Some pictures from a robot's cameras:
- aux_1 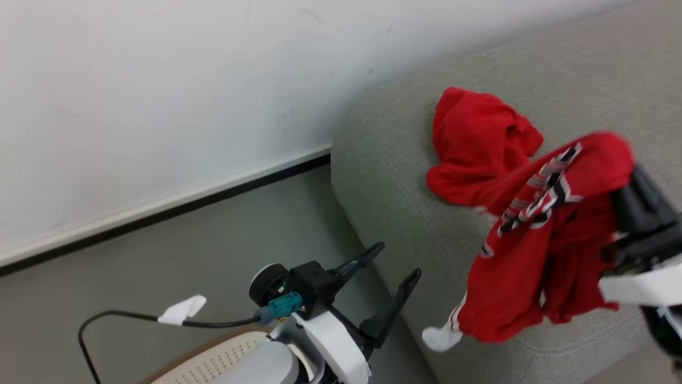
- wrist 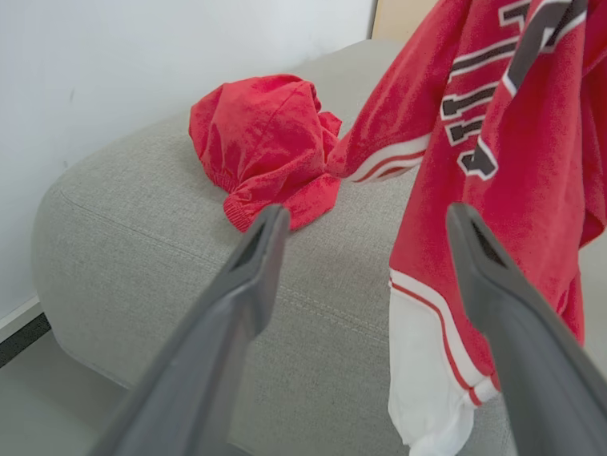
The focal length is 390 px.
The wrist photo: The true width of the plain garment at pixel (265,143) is 15.1 centimeters.
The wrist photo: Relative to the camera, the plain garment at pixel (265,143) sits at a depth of 35.7 centimeters.
